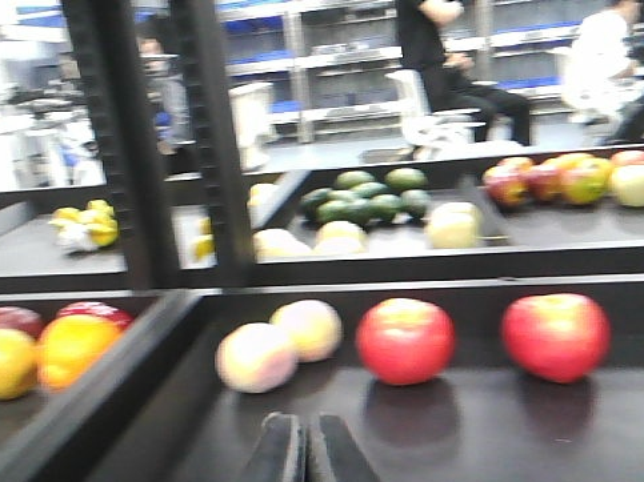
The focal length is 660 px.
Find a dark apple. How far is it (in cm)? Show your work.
Position in the image: (555, 333)
Edge pixels: (556, 293), (556, 381)
Apparent size = 381 - 293 = 88 px
Actual size ≈ 9.1 cm
Distance = focal length × actual size / apparent size = 660 × 9.1 / 88 = 68.2 cm
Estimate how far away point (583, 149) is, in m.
1.422
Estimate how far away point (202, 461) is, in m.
0.617
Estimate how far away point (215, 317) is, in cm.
85.4
